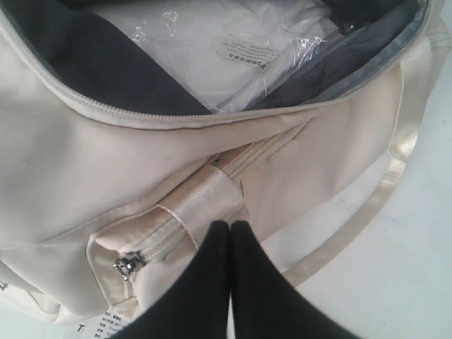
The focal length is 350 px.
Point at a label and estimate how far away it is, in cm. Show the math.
Position in the image: (255, 54)
Edge pixels: (220, 41), (271, 60)
Apparent span = √((271 − 220)² + (60 − 41)²) = 54 px
True span ≈ 5.9 cm
Distance from the camera = focal length × true span / apparent span = 350 × 5.9 / 54 = 38.2 cm
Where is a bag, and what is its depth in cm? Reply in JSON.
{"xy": [121, 166], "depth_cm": 16.6}
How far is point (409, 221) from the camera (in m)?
0.350
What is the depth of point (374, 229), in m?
0.341
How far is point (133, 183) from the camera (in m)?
0.167
